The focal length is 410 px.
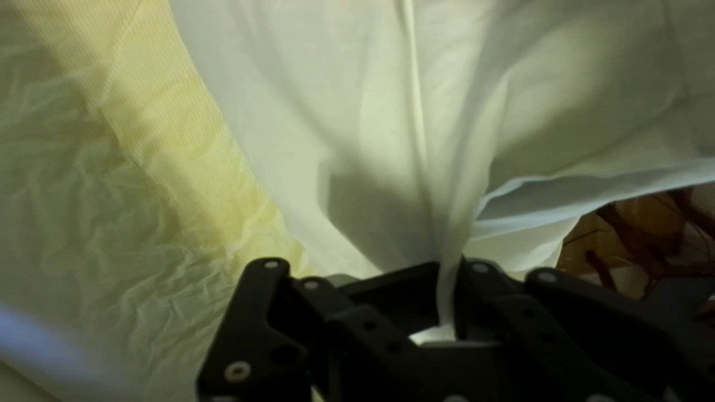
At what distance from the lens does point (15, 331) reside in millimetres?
1164

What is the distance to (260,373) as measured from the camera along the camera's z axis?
8.6 centimetres

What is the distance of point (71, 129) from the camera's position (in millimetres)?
789

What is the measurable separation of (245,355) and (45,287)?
126.1 cm

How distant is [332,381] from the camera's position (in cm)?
10.1

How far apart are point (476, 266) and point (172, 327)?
48.69 inches

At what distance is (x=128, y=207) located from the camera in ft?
2.988

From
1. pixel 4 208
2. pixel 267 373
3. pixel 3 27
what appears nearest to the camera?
pixel 267 373

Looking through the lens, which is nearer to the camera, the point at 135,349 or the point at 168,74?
the point at 168,74

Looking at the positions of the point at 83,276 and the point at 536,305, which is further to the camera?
the point at 83,276

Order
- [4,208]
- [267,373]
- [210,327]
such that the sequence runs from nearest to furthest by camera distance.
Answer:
1. [267,373]
2. [4,208]
3. [210,327]

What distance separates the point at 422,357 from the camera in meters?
0.082

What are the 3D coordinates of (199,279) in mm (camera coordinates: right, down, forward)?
(-413, 196, 1057)

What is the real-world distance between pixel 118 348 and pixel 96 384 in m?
0.235

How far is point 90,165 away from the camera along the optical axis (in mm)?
840

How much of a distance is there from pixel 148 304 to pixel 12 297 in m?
0.344

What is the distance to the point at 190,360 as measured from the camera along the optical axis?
50.05 inches

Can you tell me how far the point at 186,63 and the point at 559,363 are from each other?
0.766m

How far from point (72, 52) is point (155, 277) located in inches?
22.52

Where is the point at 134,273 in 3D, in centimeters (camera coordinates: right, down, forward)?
(-57.0, 17.7, 104.0)

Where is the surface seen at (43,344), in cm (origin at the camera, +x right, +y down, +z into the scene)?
(-92.6, 41.4, 120.0)

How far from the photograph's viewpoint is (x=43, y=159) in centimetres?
82.8

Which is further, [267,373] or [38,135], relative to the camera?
[38,135]
